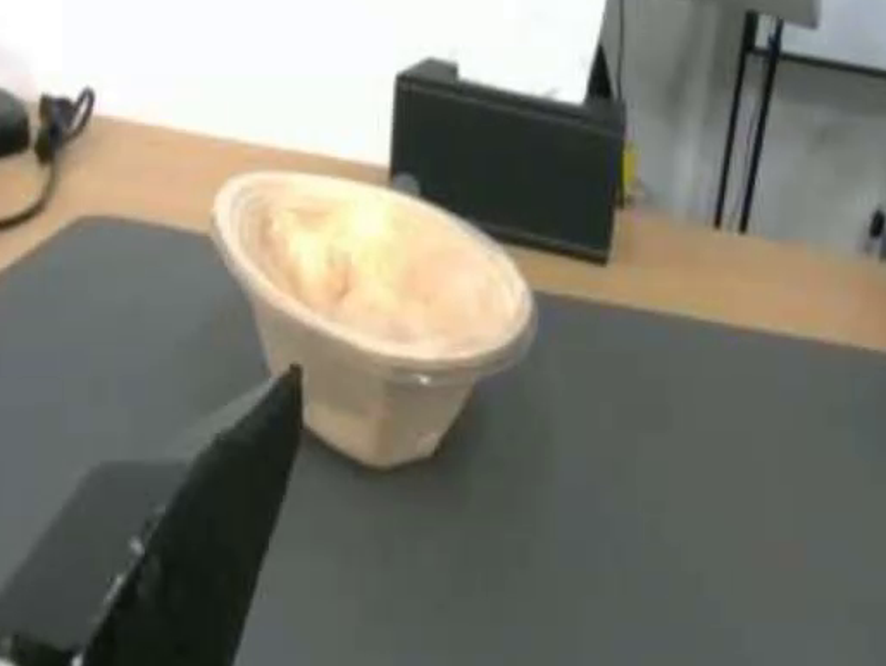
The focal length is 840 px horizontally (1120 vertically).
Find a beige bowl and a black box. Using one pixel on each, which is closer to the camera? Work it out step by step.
Beige bowl: at (378, 292), depth ≈ 49.7 cm
Black box: at (526, 166), depth ≈ 72.4 cm
Compare the depths: 49.7 < 72.4
Closer: beige bowl
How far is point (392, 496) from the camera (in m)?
0.400
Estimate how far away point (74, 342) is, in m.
0.445
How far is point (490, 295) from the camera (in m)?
0.453
